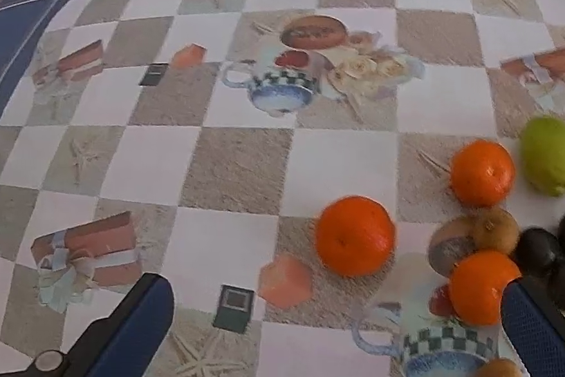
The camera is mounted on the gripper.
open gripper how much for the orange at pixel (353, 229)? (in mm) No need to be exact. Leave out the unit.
39
